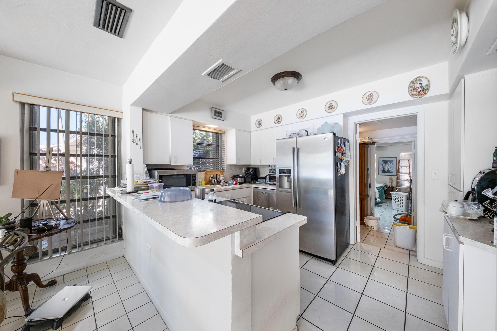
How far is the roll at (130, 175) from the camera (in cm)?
169.0
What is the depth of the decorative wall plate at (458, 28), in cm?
126.5
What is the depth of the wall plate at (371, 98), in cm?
234.3
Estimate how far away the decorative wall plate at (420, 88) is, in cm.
199.7
